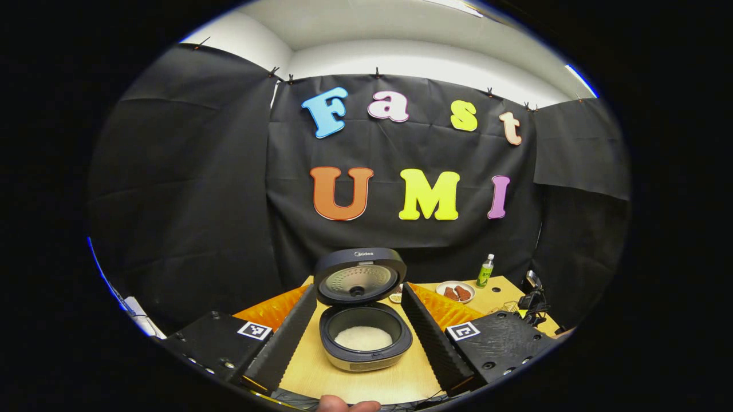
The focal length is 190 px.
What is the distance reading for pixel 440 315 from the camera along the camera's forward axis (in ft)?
0.289

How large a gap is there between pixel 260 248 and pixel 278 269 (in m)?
0.205

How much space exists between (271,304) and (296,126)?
3.200 feet

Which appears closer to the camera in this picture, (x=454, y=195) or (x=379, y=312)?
(x=379, y=312)

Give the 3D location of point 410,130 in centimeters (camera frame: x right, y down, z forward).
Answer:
(23.2, -45.3, 83.7)

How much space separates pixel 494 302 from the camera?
0.539 metres

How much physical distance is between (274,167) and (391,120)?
0.658m

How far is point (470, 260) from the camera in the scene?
88.6cm

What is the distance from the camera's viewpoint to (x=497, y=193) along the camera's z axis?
84.2 cm

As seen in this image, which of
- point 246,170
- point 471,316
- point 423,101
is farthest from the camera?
point 423,101

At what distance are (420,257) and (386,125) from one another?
2.615 feet

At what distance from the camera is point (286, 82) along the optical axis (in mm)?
776

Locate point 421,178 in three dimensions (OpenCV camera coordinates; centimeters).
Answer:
(28.4, -16.9, 88.1)

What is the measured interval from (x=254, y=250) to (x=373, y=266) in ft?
2.236

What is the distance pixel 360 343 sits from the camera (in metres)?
0.374

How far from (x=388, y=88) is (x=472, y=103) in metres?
0.514

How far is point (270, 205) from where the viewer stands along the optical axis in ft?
2.823

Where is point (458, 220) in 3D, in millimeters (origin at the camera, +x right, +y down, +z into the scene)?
(504, 72, 893)

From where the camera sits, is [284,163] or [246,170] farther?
[284,163]

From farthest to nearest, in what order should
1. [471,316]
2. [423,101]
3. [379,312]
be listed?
1. [423,101]
2. [379,312]
3. [471,316]

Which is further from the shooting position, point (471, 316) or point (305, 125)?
point (305, 125)

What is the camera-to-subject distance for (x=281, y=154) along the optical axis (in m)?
0.830

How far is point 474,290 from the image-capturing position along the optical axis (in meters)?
0.635
